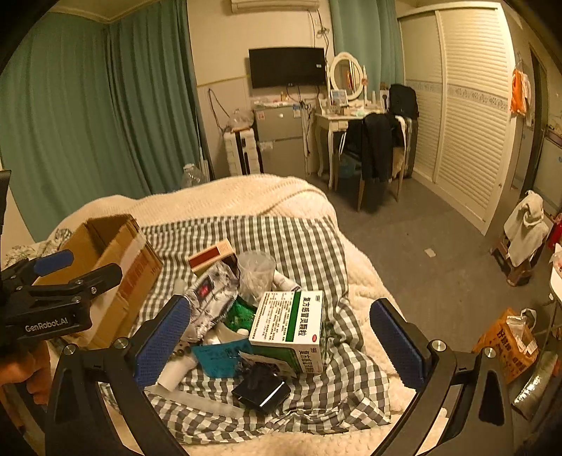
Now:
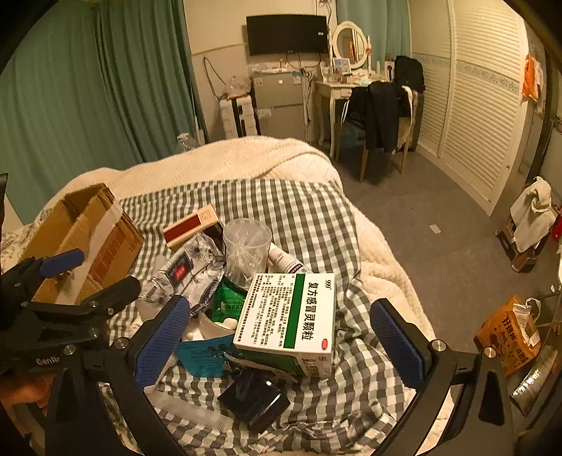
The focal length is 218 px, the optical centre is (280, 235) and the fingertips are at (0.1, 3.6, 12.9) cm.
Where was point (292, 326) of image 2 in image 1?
[291, 326]
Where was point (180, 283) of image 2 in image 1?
[204, 299]
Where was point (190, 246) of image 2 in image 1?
[212, 271]
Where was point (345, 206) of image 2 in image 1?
[336, 238]
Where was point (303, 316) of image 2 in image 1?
[299, 320]
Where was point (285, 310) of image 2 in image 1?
[286, 316]
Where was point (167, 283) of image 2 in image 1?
[194, 298]
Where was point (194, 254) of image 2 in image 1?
[215, 277]
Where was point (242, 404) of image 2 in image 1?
[252, 392]
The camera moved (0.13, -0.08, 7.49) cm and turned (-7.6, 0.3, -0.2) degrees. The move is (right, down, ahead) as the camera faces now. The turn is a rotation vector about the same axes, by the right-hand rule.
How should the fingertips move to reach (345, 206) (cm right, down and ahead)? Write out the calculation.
In image 1: (336, 238)
Lens distortion: too large to triangulate
Depth by eye ~ 34.6 cm
Right of the camera ~ 10.8 cm
Down from the camera ~ -4.9 cm
From the fingertips = (right, down, depth) - fingertips = (10.8, -4.9, 34.6) - (0.1, 3.6, 12.9) = (10.7, -8.5, 21.7) cm
Between the fingers? no
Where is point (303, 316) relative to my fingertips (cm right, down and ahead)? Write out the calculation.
In image 1: (299, 320)
Lens distortion: too large to triangulate
Depth by eye ~ 16.4 cm
Right of the camera ~ 1.8 cm
Down from the camera ~ 6.4 cm
From the fingertips = (right, down, depth) - fingertips = (1.8, 6.4, 16.4) - (0.1, 3.6, 12.9) = (1.7, 2.8, 3.5) cm
Between the fingers? no
